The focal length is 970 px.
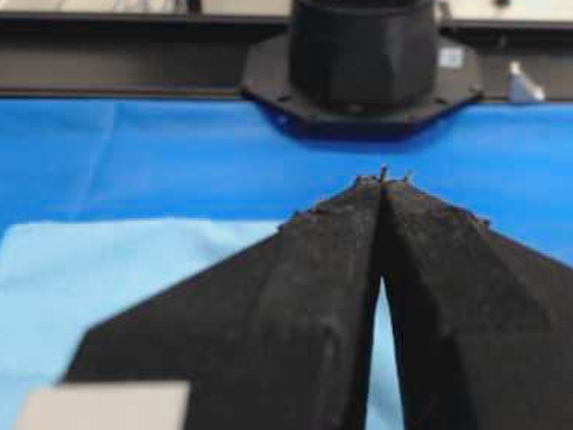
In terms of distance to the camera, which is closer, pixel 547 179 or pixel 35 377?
pixel 35 377

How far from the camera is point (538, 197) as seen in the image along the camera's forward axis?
2.307ft

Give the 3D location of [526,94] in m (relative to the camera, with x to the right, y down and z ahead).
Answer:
(0.209, -0.105, 0.827)

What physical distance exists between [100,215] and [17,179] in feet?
0.283

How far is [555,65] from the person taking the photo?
894 millimetres

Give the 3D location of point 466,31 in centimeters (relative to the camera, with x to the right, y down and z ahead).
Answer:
(17.6, -18.1, 93.4)

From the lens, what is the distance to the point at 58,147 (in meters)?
0.773

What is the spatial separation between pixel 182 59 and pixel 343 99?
0.652 ft

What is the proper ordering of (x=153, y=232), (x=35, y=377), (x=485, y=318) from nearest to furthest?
(x=485, y=318) < (x=35, y=377) < (x=153, y=232)

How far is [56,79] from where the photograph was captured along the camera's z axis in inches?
34.61

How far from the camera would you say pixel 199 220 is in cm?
68.3

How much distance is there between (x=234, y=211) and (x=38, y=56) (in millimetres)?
334

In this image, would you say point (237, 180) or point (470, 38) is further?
point (470, 38)

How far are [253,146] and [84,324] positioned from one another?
0.238 metres

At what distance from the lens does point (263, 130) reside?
79.2 centimetres

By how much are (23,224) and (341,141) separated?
10.01 inches

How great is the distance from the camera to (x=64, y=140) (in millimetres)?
783

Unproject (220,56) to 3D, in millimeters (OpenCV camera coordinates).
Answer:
(-63, -151, 916)

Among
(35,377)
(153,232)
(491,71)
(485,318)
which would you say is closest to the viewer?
(485,318)

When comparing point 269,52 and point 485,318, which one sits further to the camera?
point 269,52

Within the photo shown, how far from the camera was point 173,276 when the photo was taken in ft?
2.066

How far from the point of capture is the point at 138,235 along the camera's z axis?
0.669m

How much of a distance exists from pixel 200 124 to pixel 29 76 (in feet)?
0.619
